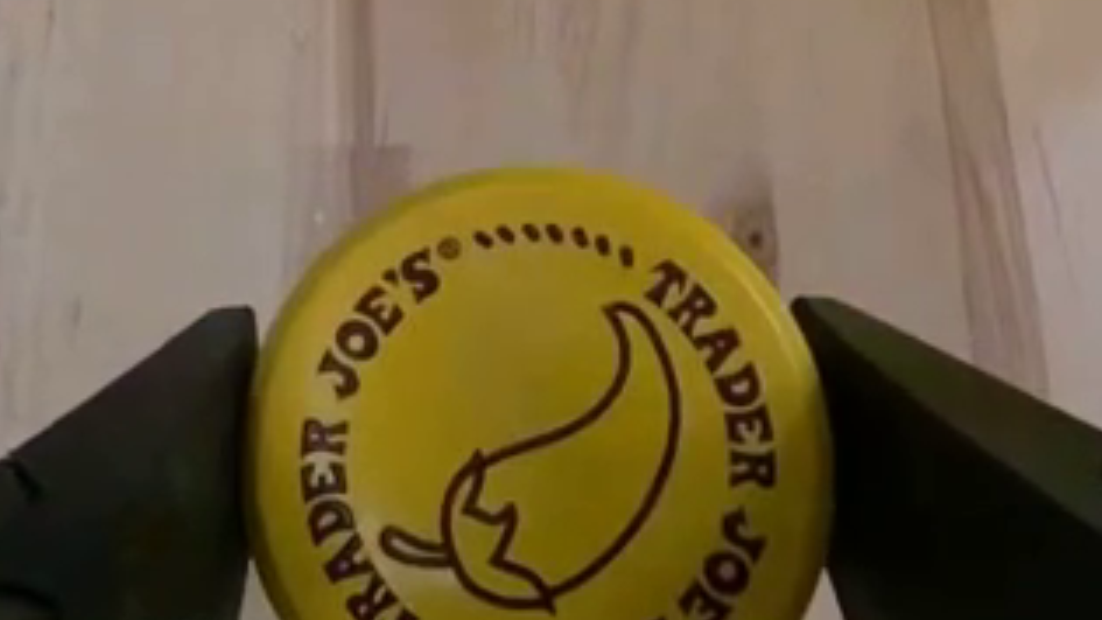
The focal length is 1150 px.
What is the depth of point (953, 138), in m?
0.207
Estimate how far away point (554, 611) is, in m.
0.088
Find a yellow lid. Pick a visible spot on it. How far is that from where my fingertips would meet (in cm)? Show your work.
Where the fingertips would meet: pixel (551, 370), depth ~ 10.9 cm
Yellow lid: pixel (540, 464), depth ~ 9.0 cm
Ahead = object depth - fingertip depth = 9.0 - 10.9 = -1.9 cm
Right of the fingertips ~ -0.3 cm
Down from the fingertips ~ 0.4 cm
Straight-line distance = sqrt(ahead**2 + right**2 + down**2) = sqrt((-1.9)**2 + (-0.3)**2 + 0.4**2) = 2.0 cm
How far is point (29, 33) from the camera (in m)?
0.219
